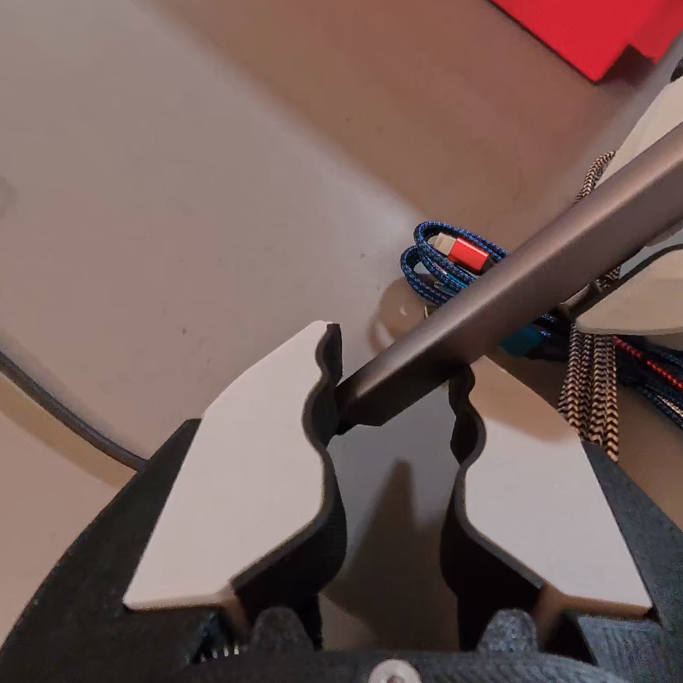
Where along the depth axis is the tabletop at (108, 87), counting from the camera?
around 0.199 m
Can you tell if the grey slim hub at (551, 251) is closer to the camera than the spot at pixel (609, 609)?
no
What distance is the spot at pixel (168, 210) from the camera at?
around 0.181 m
What distance is the spot at pixel (145, 338) from the camera at?
around 0.161 m
what depth is the spot at pixel (245, 340) at
around 0.165 m
Let me know whether the spot at pixel (193, 399) is farther from the camera than 0.08 m.
yes
distance from camera to the spot at pixel (235, 472)?
around 0.085 m
Need depth of the spot at pixel (165, 430) from the camera.
around 0.150 m
